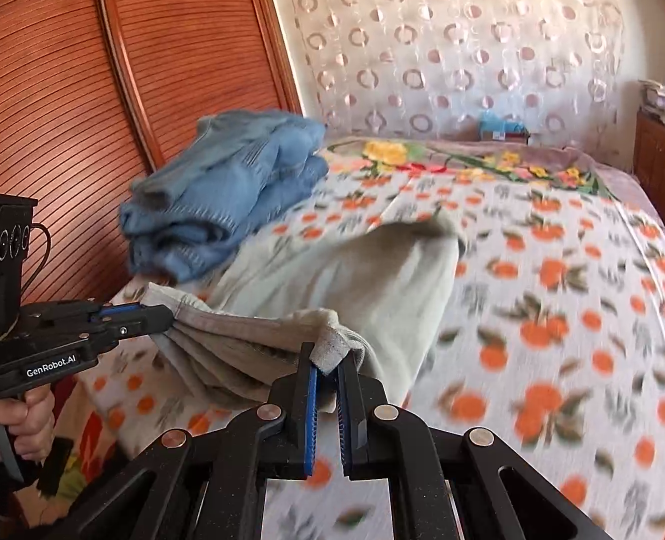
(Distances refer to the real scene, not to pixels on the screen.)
[request] Can you estimate how far the point at column 434, row 81 is from the point at column 427, row 33?
[reply] The distance is about 33.8 cm.
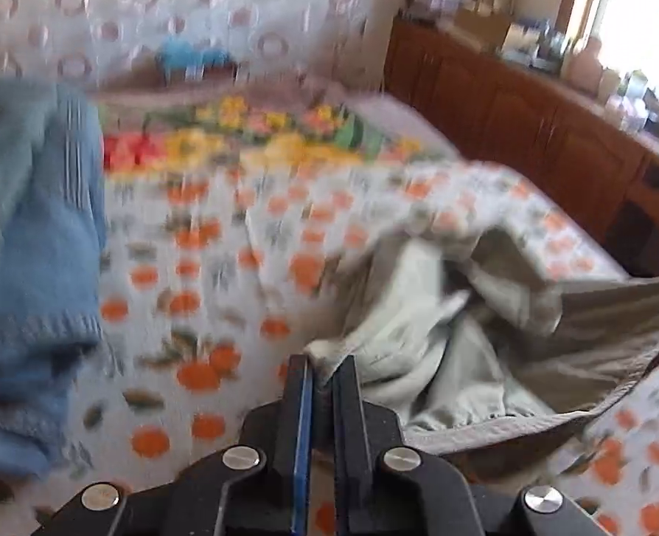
[request] Can you estimate how far the point at column 41, row 138 is from the point at column 182, row 66?
[reply] The distance is about 176.8 cm.
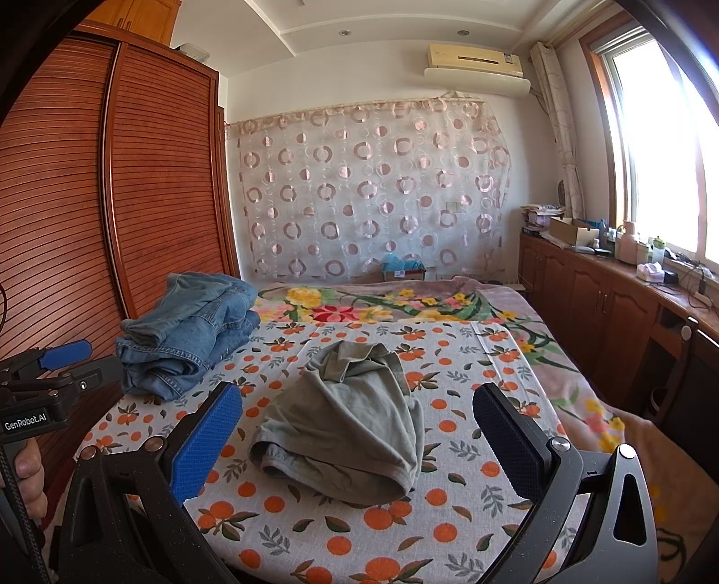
[request] Can you estimate how far the point at column 520, row 465 is from the point at column 308, row 186?
[reply] The distance is about 233.3 cm.
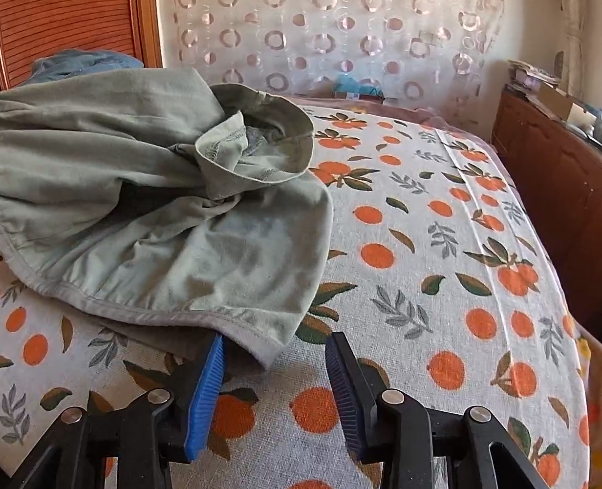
[request] Can you estimate how far the point at column 107, row 175 is from the point at column 327, row 8?
[reply] The distance is about 205.1 cm.
